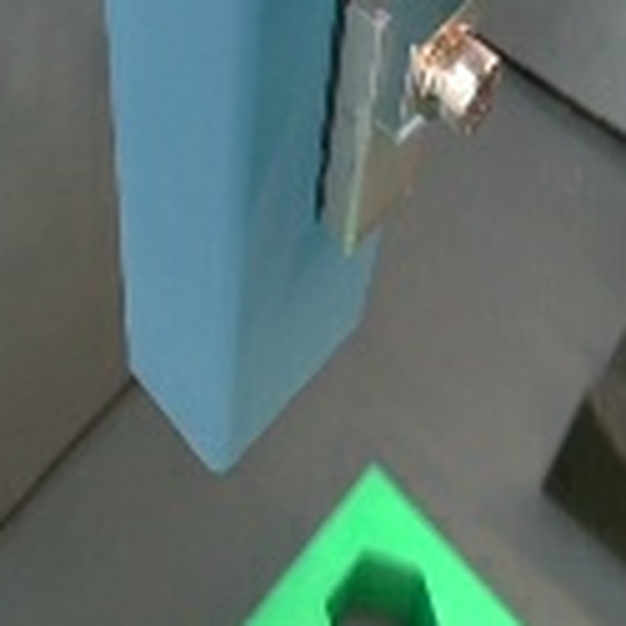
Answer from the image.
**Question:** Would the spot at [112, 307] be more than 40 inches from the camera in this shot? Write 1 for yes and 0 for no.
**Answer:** 0

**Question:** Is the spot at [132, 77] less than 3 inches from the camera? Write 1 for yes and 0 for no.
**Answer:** 0

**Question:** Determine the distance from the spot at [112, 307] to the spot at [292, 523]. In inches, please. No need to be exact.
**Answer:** 6 inches

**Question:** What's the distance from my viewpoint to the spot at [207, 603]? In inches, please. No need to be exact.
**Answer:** 16 inches

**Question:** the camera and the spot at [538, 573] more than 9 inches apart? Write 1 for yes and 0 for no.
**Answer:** 1

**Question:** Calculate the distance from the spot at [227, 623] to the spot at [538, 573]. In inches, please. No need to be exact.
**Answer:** 7 inches

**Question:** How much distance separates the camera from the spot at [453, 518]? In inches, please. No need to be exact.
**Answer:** 18 inches

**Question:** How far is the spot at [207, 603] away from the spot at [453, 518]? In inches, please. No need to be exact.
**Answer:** 6 inches

